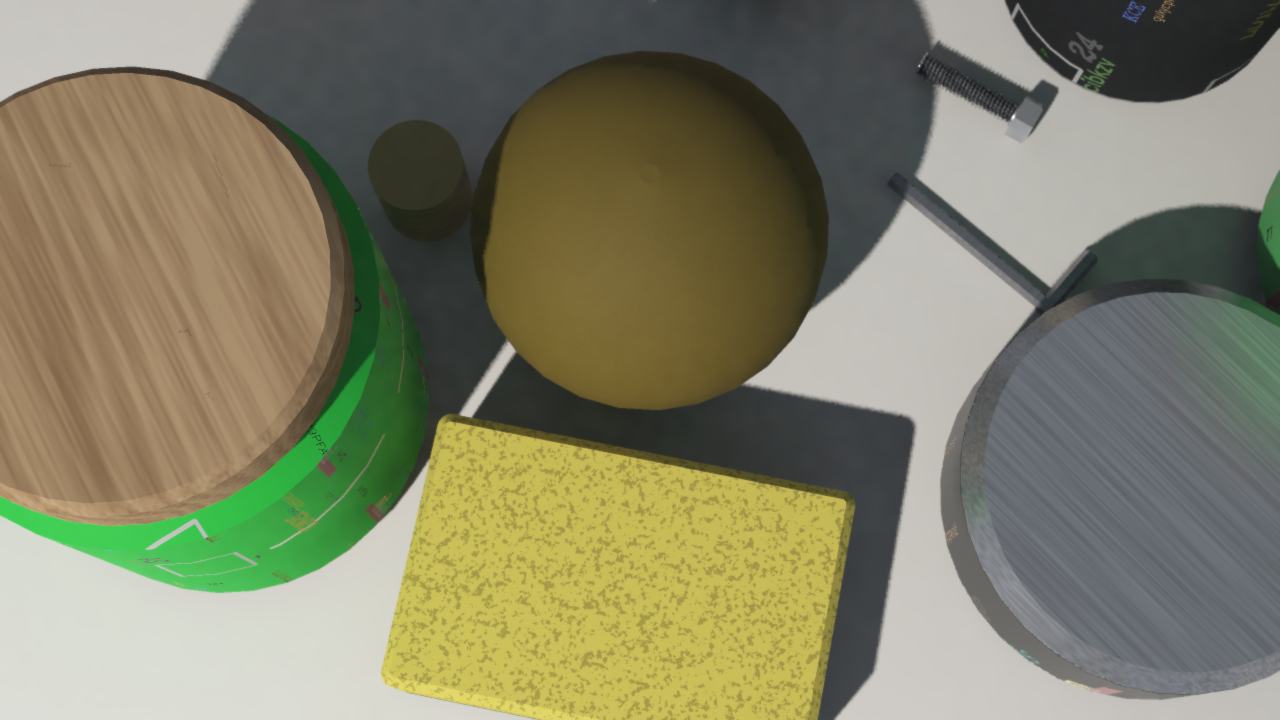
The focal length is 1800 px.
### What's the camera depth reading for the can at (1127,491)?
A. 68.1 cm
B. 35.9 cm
B. 35.9 cm

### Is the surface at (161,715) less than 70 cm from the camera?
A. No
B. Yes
B. Yes

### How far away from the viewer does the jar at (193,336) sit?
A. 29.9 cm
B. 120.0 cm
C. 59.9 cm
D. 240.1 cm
A. 29.9 cm

